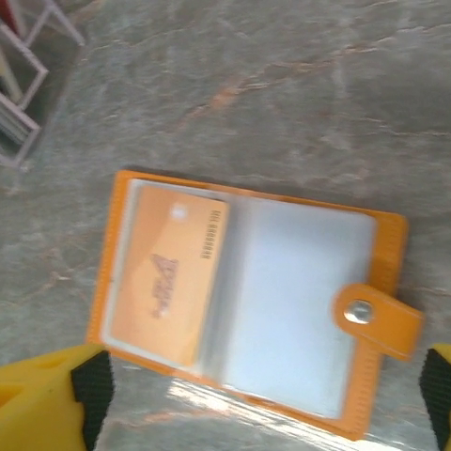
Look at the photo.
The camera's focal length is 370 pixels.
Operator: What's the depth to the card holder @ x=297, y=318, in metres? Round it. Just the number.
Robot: 0.17
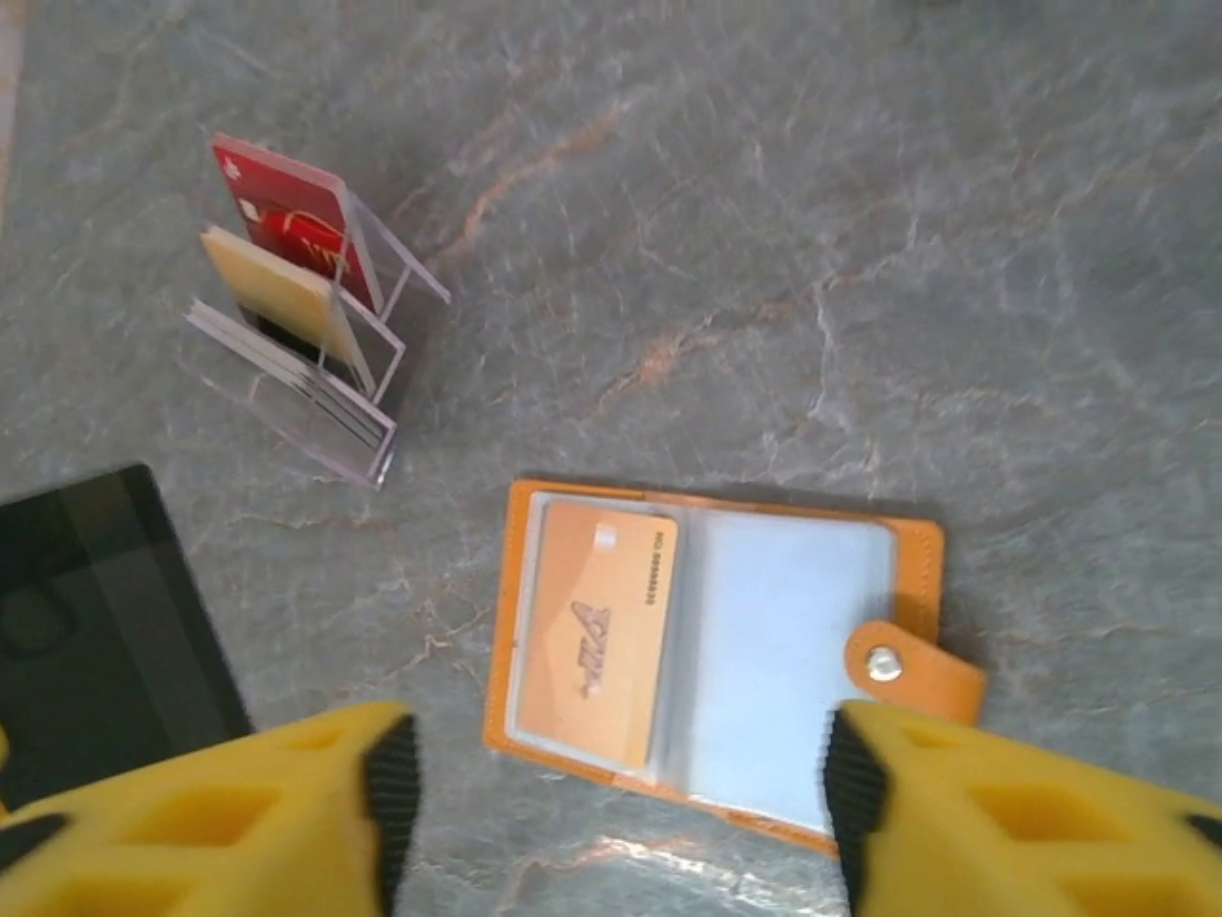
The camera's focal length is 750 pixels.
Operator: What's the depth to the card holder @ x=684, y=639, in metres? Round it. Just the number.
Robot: 0.25
